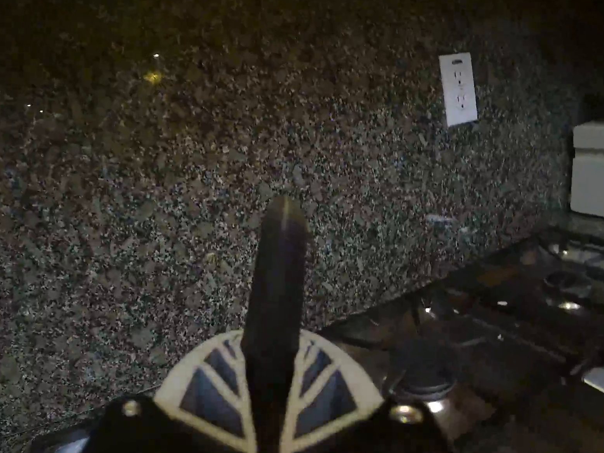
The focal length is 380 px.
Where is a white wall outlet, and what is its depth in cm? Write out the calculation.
Position in the image: (454, 65)
Endpoints: (454, 54), (462, 123)
Span in pixels = sqrt((462 - 454)^2 + (123 - 54)^2) = 69 px
Physical span ≈ 11.2 cm
Distance from the camera = focal length * physical span / span in pixels = 380 * 11.2 / 69 = 61.7 cm
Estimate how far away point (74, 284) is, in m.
0.449
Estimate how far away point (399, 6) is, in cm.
52.4
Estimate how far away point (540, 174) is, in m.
0.698
